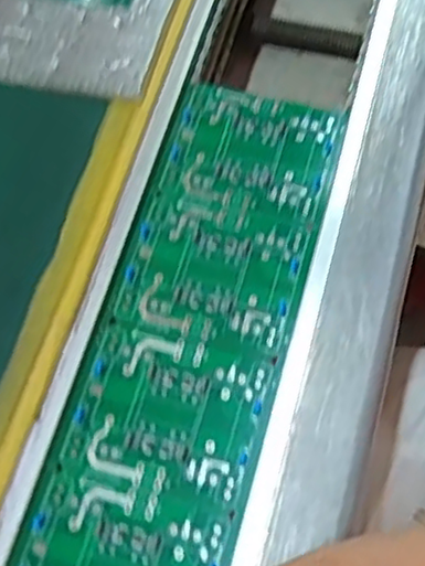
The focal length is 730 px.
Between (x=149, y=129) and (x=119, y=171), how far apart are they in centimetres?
2.9

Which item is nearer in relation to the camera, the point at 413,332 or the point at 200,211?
the point at 200,211

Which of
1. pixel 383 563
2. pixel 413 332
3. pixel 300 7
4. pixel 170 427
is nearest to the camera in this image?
pixel 383 563

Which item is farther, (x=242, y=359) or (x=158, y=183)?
(x=158, y=183)

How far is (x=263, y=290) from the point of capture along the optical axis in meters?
0.371

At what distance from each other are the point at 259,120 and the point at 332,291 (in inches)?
4.52

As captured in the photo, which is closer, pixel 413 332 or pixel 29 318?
pixel 29 318

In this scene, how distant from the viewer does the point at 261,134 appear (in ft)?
1.322

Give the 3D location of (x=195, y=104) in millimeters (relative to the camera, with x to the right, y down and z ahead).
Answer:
(-9, -101, 414)

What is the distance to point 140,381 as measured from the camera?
0.362 meters

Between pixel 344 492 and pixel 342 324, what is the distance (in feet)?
0.248

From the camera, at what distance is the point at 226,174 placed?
1.300ft

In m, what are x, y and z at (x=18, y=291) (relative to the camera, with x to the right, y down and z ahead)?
(-0.097, 0.004, 0.385)

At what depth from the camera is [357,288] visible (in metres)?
0.350

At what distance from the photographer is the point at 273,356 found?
358 millimetres

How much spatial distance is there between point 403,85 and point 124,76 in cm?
15.3

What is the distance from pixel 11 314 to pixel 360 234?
0.178 metres

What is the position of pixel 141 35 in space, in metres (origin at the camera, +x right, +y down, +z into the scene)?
(-0.039, -0.138, 0.413)

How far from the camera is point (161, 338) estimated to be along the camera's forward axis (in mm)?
369

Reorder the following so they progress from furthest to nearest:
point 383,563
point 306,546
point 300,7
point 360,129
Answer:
1. point 300,7
2. point 360,129
3. point 306,546
4. point 383,563

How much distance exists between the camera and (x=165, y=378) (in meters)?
0.361

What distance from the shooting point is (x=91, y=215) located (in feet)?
1.289

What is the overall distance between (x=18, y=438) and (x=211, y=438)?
3.51 inches
